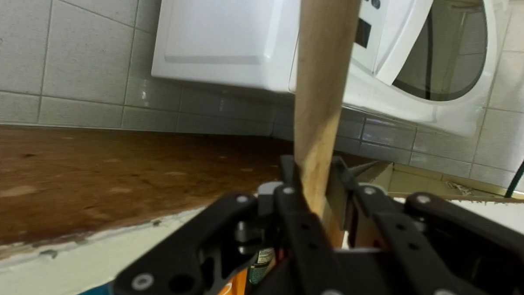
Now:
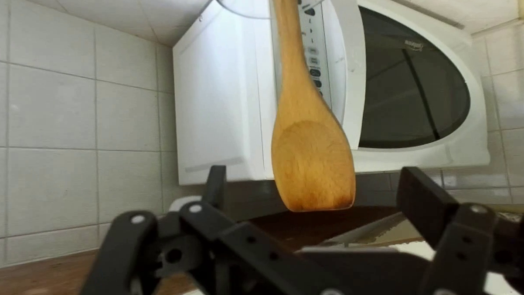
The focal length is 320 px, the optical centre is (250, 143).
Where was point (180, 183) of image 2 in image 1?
[153, 73]
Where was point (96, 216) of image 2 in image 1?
[38, 84]
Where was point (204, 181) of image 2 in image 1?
[191, 78]
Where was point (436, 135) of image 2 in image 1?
[446, 96]
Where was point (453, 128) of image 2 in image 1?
[461, 94]
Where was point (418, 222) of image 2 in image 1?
on the gripper
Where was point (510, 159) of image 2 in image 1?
[483, 138]
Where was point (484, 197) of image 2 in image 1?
[444, 167]
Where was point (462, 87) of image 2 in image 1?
[481, 53]
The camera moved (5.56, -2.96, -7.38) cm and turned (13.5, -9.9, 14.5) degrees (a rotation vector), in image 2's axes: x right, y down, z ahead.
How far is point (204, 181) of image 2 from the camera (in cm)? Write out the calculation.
Same point in image 1: (191, 78)
Lens distortion: small
Corrected for the turn = (191, 78) rotated by (-13.5, 9.9, -14.5) degrees = (243, 164)
Shift in x = 243 - 204 = 39 px
Pixels from centre = 243 - 250 = -7 px
Depth = (focal length * move right - pixels from centre * move ahead) / shift = (320 * 5.56 - (-7) * (-7.38)) / 39 = (1779.2 - 51.66) / 39 = 1727.54 / 39 = 44.3 cm
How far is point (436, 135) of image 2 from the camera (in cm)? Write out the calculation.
Same point in image 1: (446, 96)
Lens distortion: small
Corrected for the turn = (446, 96) rotated by (-13.5, 9.9, -14.5) degrees = (513, 110)
Shift in x = 513 - 436 = 77 px
Pixels from centre = 513 - 250 = 263 px
Depth = (focal length * move right - pixels from centre * move ahead) / shift = (320 * 5.56 - 263 * (-7.38)) / 77 = (1779.2 - (-1940.94)) / 77 = 3720.14 / 77 = 48.3 cm
